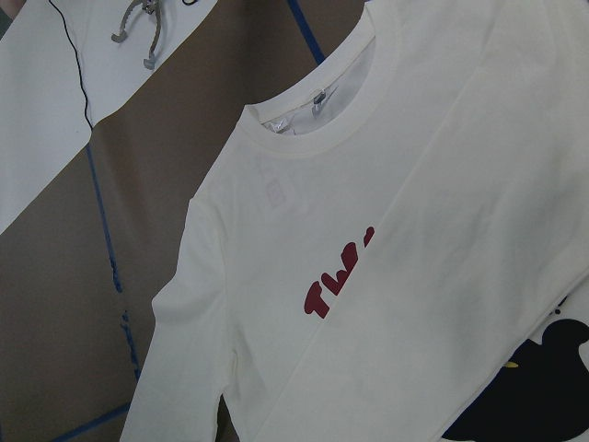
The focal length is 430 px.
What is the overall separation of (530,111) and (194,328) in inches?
15.94

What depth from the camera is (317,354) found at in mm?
404

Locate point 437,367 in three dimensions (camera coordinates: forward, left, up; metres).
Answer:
(0.342, -0.114, -0.119)

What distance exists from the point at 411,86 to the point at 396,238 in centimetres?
13.8

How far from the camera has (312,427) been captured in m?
0.399

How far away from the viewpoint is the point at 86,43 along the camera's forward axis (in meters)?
0.919

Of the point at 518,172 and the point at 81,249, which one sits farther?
the point at 81,249

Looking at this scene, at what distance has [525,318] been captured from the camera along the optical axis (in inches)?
12.25

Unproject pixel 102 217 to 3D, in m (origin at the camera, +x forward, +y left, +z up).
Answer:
(0.633, 0.287, 0.003)

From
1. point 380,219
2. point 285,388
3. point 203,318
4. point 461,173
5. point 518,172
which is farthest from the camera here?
point 203,318

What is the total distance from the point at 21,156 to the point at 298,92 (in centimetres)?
88.1

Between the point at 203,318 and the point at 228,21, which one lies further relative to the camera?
the point at 228,21

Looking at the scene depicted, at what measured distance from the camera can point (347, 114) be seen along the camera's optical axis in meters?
0.419

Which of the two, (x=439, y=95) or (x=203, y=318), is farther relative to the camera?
(x=203, y=318)

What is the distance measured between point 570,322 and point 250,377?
29.6cm

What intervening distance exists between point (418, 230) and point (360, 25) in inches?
8.43

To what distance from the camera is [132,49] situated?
81.7 centimetres

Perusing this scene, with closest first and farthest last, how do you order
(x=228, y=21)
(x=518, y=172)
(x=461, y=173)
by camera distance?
1. (x=518, y=172)
2. (x=461, y=173)
3. (x=228, y=21)

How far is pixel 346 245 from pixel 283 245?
0.073 m

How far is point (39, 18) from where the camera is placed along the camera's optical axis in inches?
41.83

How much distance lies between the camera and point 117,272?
598 millimetres

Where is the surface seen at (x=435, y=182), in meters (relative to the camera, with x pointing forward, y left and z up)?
(0.361, -0.119, 0.031)

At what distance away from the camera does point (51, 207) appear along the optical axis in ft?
2.361
